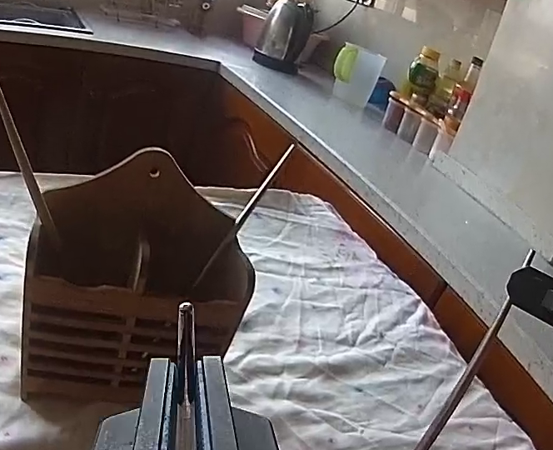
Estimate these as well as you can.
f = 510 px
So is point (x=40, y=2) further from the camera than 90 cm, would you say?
yes
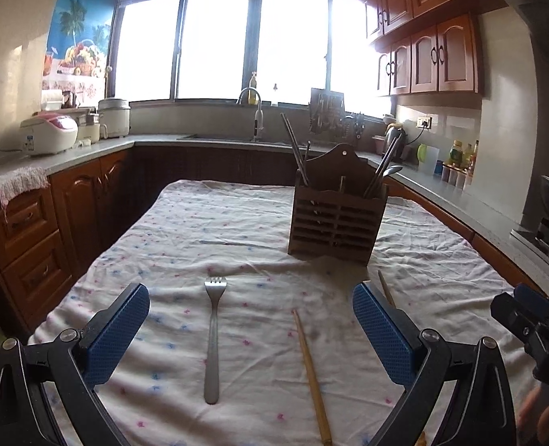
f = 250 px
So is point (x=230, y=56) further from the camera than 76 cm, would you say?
yes
